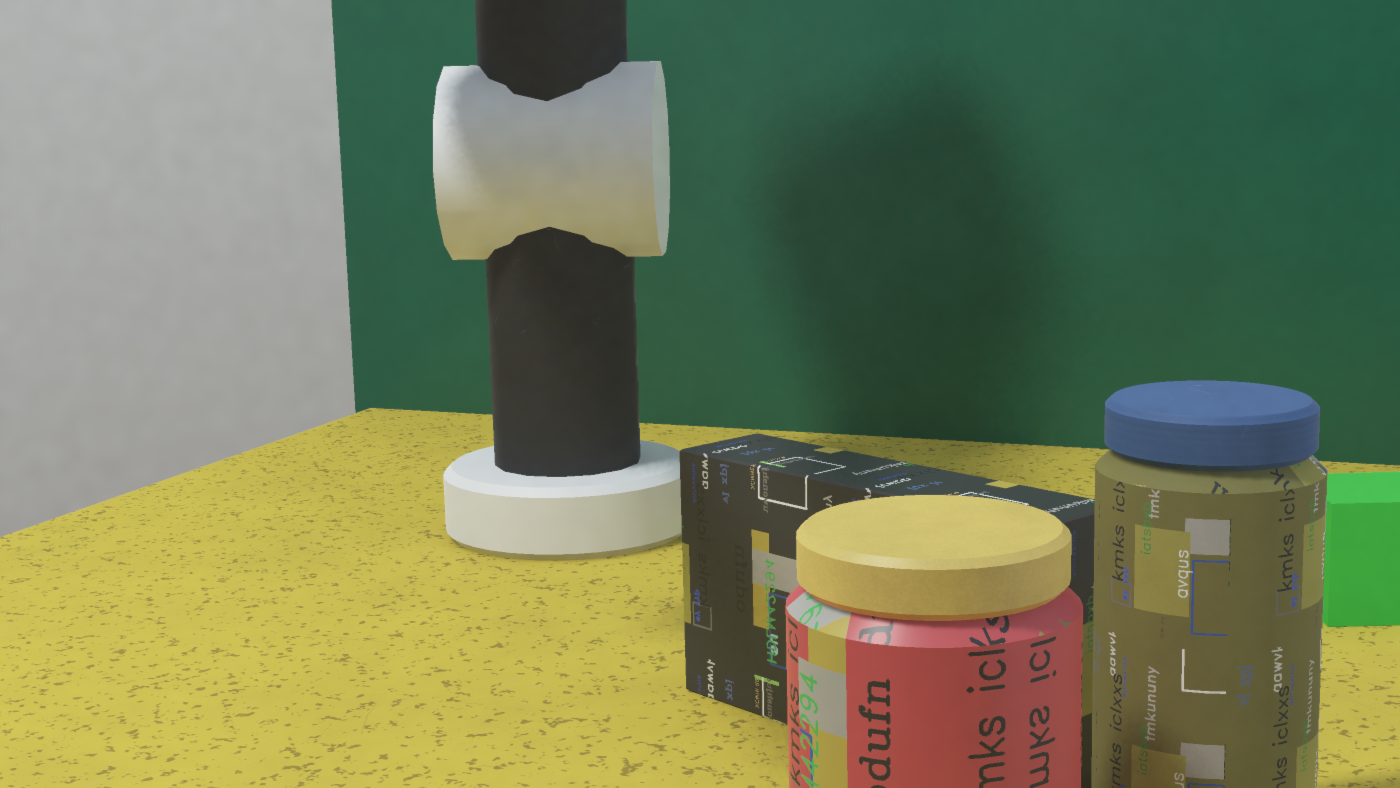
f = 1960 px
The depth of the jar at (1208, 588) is 52.7 cm.
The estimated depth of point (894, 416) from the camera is 116.9 cm.
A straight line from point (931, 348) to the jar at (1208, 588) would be 63.1 cm long.
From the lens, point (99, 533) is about 99.1 cm away.
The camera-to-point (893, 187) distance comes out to 114.4 cm.
